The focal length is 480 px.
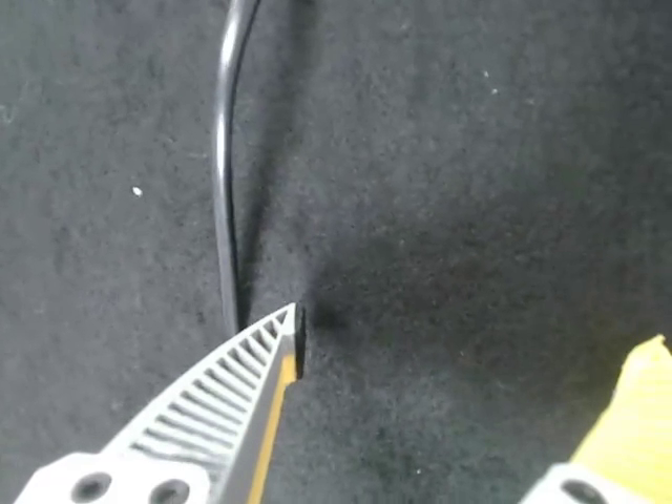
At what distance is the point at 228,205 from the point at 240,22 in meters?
0.043

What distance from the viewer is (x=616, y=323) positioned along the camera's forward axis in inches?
4.30

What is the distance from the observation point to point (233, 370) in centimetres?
9.9

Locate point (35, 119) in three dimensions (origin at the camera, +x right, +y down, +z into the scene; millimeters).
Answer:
(-84, -37, 139)

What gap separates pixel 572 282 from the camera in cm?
11.0

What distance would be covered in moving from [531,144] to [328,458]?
0.317ft

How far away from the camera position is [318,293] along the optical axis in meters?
0.126

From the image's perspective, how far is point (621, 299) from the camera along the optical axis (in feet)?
0.355

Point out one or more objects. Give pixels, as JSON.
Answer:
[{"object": "black cord", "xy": [225, 159]}]

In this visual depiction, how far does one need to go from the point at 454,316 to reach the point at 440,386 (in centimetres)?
1.9

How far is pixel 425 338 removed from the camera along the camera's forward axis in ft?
0.396

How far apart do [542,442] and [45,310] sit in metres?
0.146

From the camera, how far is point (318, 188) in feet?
0.398

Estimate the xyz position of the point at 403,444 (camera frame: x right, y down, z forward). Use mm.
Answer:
(21, 52, 126)

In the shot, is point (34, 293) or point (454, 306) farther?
point (34, 293)

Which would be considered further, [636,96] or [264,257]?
[264,257]

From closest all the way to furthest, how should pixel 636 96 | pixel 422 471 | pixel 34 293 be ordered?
pixel 636 96
pixel 422 471
pixel 34 293

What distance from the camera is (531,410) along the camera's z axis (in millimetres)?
117
